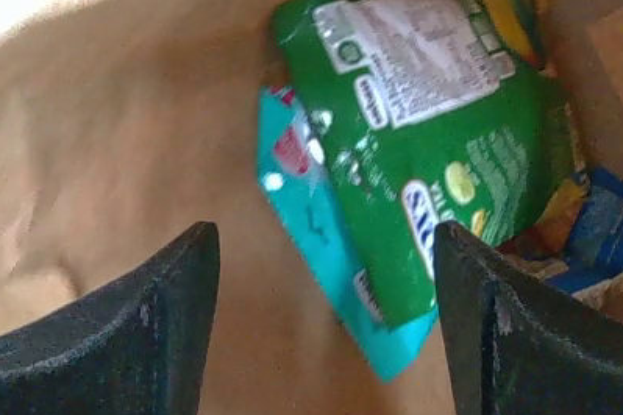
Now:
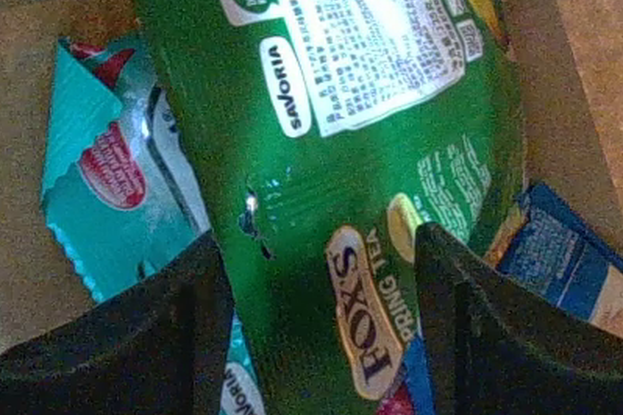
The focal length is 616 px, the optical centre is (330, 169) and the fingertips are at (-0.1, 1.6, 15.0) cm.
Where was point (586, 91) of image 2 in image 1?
[620, 93]
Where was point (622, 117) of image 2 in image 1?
out of view
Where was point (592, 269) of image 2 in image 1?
out of view
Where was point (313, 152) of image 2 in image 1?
[389, 136]
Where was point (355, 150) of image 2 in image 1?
[417, 135]
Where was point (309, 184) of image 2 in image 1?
[389, 154]
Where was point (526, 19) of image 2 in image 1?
[566, 45]
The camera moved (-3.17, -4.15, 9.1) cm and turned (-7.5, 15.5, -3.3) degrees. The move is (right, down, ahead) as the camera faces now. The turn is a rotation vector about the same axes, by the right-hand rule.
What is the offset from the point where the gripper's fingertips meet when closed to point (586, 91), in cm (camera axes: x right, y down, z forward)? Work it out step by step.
Same point in image 1: (620, 93)
Lens distortion: small
With the camera's turn undone = (620, 93) rotated by (7.5, -15.5, 3.3) degrees = (445, 30)
Shift in x = 445 − 586 = -141 px
Pixels from centre = 445 − 330 = 115 px
Depth = (focal length × move right − pixels from centre × move ahead) / shift = (616 × (-3.17) − 115 × 9.1) / (-141) = (-1952.72 − 1046.5) / (-141) = -2999.22 / (-141) = 21.3 cm
Right of the camera = (x − centre x) × depth / focal length = (586 − 330) × 21.3 / 616 = 8.9 cm
Down from the camera = (y − centre y) × depth / focal length = (91 − 169) × 21.3 / 616 = -2.7 cm
Offset = (right, down, depth) − fingertips = (8.9, -2.7, 21.3) − (-0.1, 1.6, 15.0) = (9.0, -4.3, 6.3) cm
If I closed now, would that point be between the fingertips? no
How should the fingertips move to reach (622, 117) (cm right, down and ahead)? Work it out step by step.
Same point in image 1: out of view, so can't triangulate
Depth ≈ 21.5 cm
Right of the camera = (x − centre x) × depth / focal length = (622 − 330) × 21.5 / 616 = 10.2 cm
Down from the camera = (y − centre y) × depth / focal length = (117 − 169) × 21.5 / 616 = -1.8 cm
Offset = (right, down, depth) − fingertips = (10.2, -1.8, 21.5) − (-0.1, 1.6, 15.0) = (10.3, -3.4, 6.5) cm
If I closed now, would that point be between the fingertips? no
